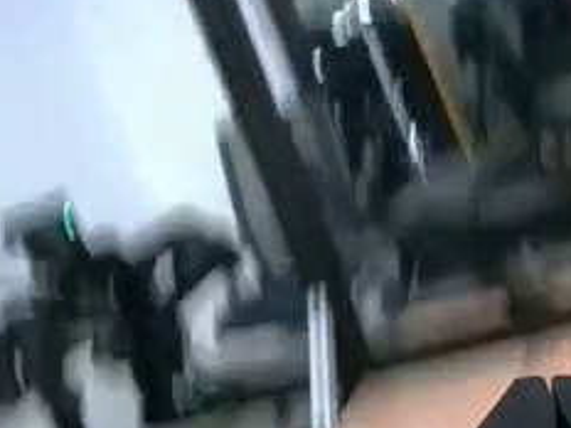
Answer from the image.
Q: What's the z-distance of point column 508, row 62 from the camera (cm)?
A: About 346.4 centimetres
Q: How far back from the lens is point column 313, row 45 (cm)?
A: About 403.9 centimetres
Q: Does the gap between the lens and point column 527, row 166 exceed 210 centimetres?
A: No
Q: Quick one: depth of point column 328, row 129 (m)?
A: About 3.396 metres
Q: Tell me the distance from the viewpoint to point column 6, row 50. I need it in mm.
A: About 3098 millimetres
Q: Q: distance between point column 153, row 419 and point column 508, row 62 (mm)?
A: About 2893 millimetres
